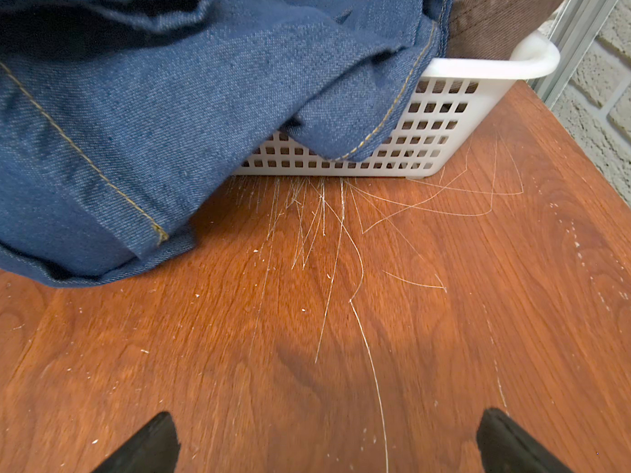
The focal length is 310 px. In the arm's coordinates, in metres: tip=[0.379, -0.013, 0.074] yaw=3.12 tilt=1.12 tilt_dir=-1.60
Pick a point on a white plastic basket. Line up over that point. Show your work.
White plastic basket: at (452, 110)
Going straight down, the gripper lands at: (324, 453)
Offset right in the picture ≈ 0.080 m
Offset up in the picture ≈ 0.171 m
Picture right, in the arm's axes = (cos(yaw), sin(yaw)) = (cos(3.12), sin(3.12)) = (-1.000, 0.022)
Picture up, in the arm's axes = (-sin(yaw), cos(yaw)) = (-0.022, -1.000)
Move = offset right × picture right + offset up × picture up = 0.080 × (-1.000, 0.022) + 0.171 × (-0.022, -1.000) = (-0.084, -0.169) m
Target = tip + move = (0.379, -0.013) + (-0.084, -0.169) = (0.295, -0.182) m
Length of the move = √((-0.084)² + (-0.169)²) = 0.189 m
Lined up before moving (within 0.02 m)? 0.189 ≥ 0.02, so no
